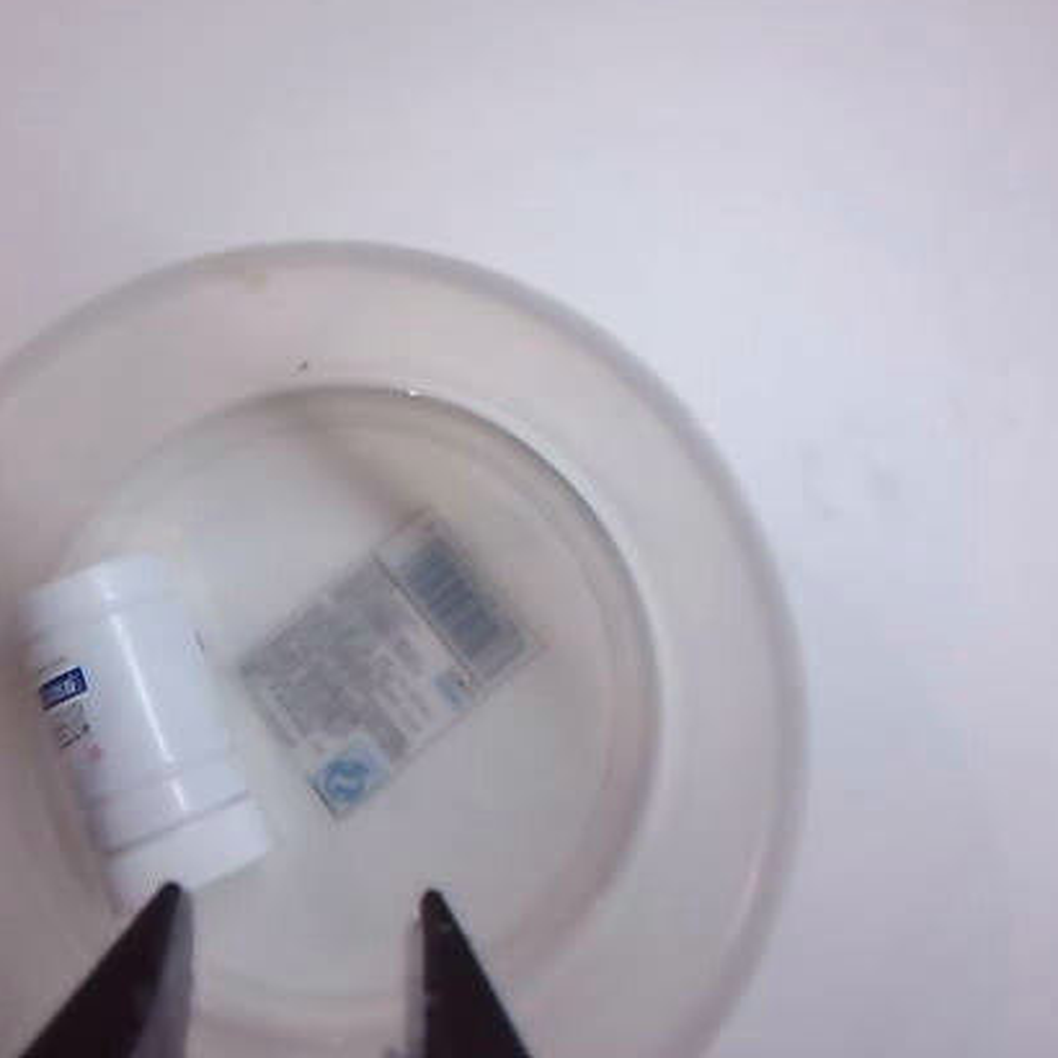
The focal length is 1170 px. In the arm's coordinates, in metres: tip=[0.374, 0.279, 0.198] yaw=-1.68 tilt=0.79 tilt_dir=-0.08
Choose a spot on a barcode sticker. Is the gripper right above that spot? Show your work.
Barcode sticker: at (375, 669)
Spot straight below the gripper: (392, 785)
Error right in the image ≈ -0.005 m
Error up in the image ≈ 0.024 m
Image right, in the arm's axes = (cos(yaw), sin(yaw)) = (cos(-1.68), sin(-1.68)) = (-0.109, -0.994)
Image up, in the arm's axes = (-sin(yaw), cos(yaw)) = (0.994, -0.109)
Move = error right × image right + error up × image up = -0.005 × (-0.109, -0.994) + 0.024 × (0.994, -0.109) = (0.024, 0.002) m
Goal = tip + move = (0.374, 0.279) + (0.024, 0.002) = (0.398, 0.281) m
Distance to move = √(0.024² + 0.002²) = 0.024 m
Lined up (within 0.02 m)? 0.024 ≥ 0.02, so no
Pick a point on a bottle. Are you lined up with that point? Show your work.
Bottle: at (117, 664)
Spot straight below the gripper: (392, 785)
Error right in the image ≈ -0.052 m
Error up in the image ≈ 0.022 m
Image right, in the arm's axes = (cos(yaw), sin(yaw)) = (cos(-1.68), sin(-1.68)) = (-0.109, -0.994)
Image up, in the arm's axes = (-sin(yaw), cos(yaw)) = (0.994, -0.109)
Move = error right × image right + error up × image up = -0.052 × (-0.109, -0.994) + 0.022 × (0.994, -0.109) = (0.028, 0.049) m
Goal = tip + move = (0.374, 0.279) + (0.028, 0.049) = (0.402, 0.328) m
Distance to move = √(0.028² + 0.049²) = 0.056 m
Lined up (within 0.02 m)? 0.056 ≥ 0.02, so no
